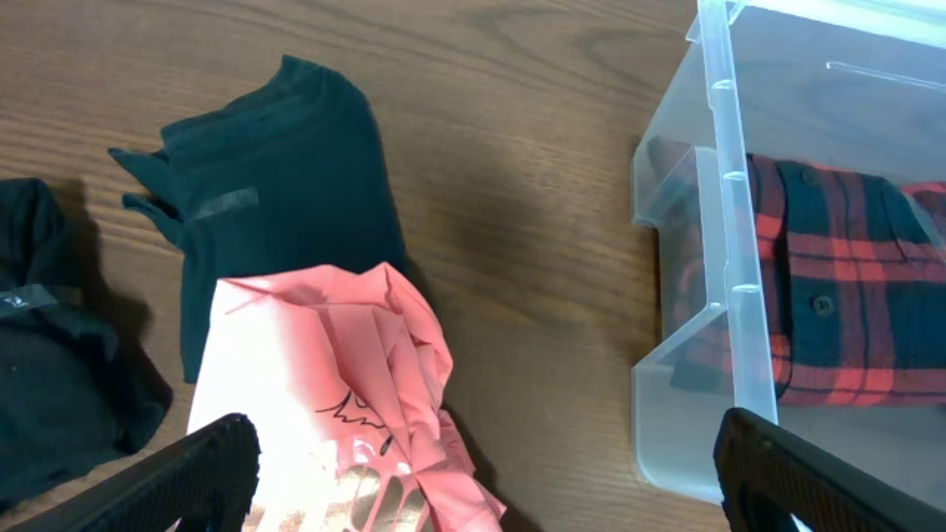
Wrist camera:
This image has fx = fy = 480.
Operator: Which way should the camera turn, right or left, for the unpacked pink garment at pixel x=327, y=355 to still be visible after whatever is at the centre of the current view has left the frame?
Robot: left
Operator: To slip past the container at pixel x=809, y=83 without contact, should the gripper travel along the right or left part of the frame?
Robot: left
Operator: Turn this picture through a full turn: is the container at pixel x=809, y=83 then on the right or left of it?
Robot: right
